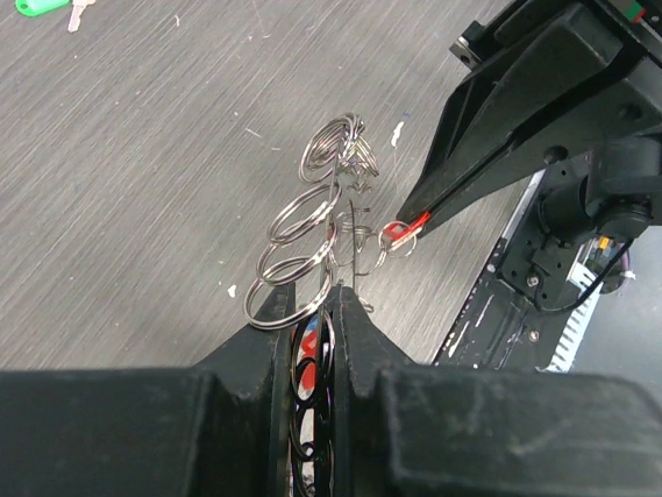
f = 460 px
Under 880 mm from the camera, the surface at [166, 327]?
Yes.
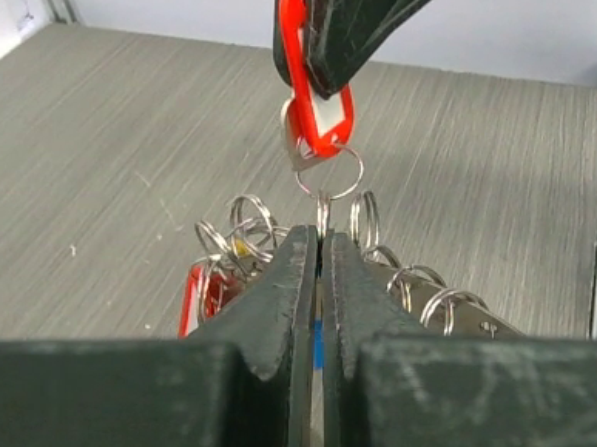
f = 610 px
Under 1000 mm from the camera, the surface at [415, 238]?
Yes.
